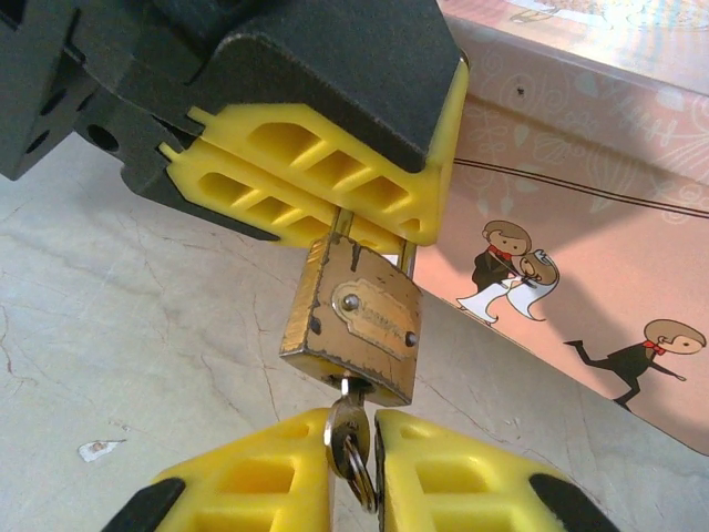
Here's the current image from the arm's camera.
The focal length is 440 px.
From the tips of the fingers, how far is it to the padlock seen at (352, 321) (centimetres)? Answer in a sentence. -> The gap is 2.7 centimetres.
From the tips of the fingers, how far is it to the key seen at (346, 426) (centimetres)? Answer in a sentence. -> The gap is 1.7 centimetres.
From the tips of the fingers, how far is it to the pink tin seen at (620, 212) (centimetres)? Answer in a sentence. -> The gap is 8.2 centimetres.
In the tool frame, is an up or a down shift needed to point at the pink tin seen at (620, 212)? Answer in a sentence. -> Move the gripper up.
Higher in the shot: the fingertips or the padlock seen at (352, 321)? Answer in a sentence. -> The padlock seen at (352, 321) is higher in the shot.
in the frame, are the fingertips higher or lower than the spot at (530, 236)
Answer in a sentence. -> The fingertips are lower in the frame.
